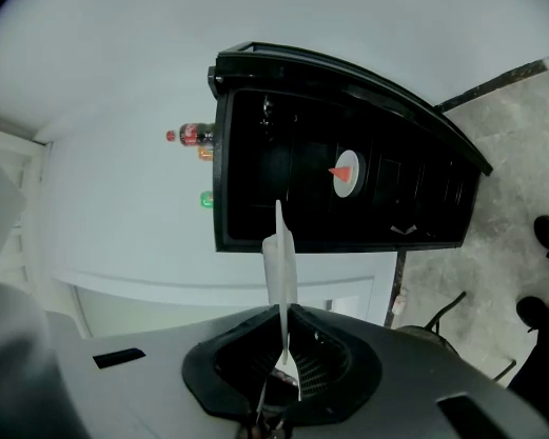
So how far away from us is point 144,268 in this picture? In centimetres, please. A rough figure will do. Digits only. 66
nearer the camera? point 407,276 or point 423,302 point 423,302
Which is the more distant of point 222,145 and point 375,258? point 375,258
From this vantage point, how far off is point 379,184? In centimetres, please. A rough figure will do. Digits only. 58
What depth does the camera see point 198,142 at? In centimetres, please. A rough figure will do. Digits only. 37
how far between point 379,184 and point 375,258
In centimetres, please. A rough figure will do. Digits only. 45
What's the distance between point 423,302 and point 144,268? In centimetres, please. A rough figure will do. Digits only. 156
